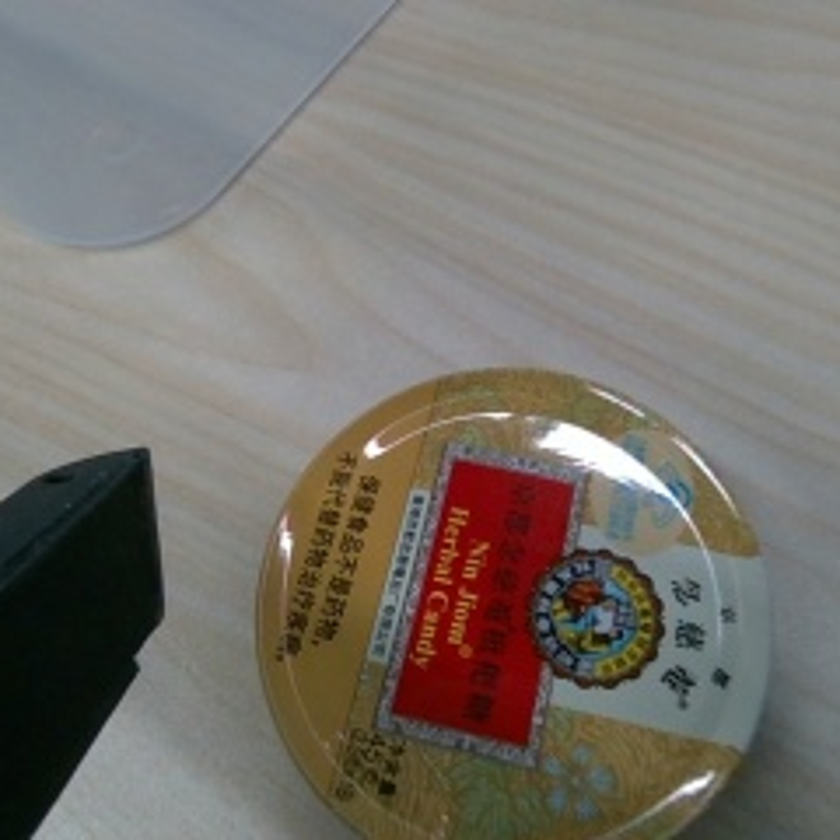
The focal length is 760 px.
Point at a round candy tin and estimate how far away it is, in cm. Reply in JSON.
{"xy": [512, 593], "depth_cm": 10.3}
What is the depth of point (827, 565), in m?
0.126
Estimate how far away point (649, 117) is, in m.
0.167
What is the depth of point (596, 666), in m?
0.098
